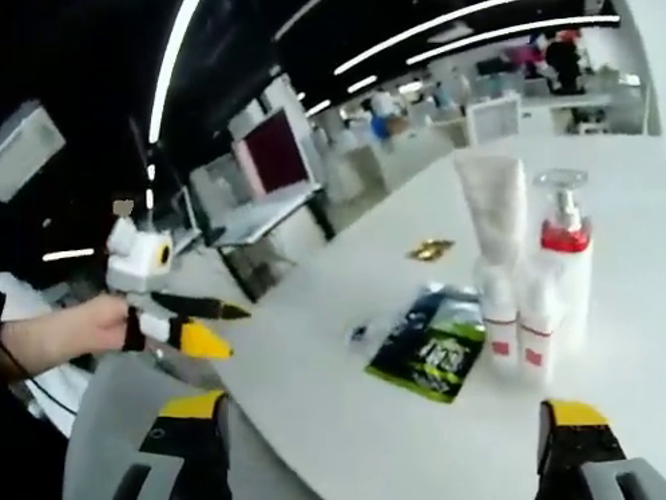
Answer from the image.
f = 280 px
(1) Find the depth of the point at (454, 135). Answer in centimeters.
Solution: Estimated at 235.6 centimeters.
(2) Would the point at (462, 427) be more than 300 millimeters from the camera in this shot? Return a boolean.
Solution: false
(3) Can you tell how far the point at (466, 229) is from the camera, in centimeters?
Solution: I'd estimate 46.6 centimeters.
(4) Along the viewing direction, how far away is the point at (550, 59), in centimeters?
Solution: Its depth is about 221.1 centimeters.
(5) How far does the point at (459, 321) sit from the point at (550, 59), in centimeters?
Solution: approx 412.8 centimeters
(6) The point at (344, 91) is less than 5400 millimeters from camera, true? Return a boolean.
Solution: true
